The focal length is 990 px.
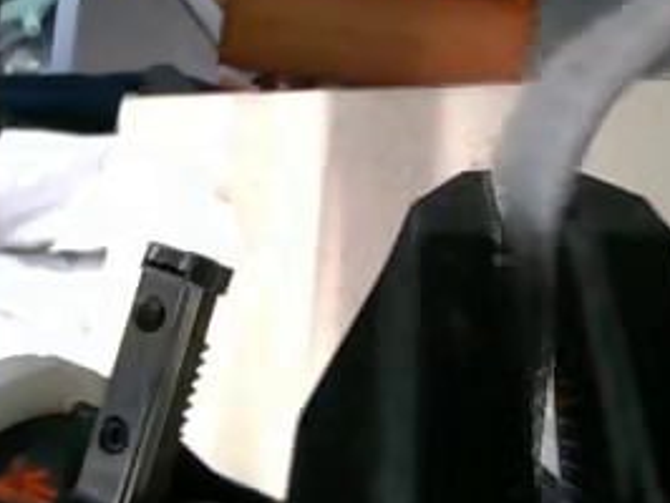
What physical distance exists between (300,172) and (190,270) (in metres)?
0.207

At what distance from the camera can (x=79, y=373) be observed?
0.185 metres

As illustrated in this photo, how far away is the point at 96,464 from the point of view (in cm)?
15.4

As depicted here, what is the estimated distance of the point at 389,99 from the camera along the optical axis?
0.290m

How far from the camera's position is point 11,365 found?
179 mm

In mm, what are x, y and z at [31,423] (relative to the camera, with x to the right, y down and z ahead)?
(-50, 28, 175)

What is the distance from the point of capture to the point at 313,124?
348 millimetres

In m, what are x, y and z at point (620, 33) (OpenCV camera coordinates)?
(0.023, -0.018, 0.078)

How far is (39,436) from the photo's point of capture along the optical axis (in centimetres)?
17.1

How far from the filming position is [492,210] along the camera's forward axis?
7.9 cm

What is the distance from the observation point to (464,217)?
0.077 meters

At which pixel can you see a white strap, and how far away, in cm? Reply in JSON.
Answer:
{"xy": [625, 61], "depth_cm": 7.8}
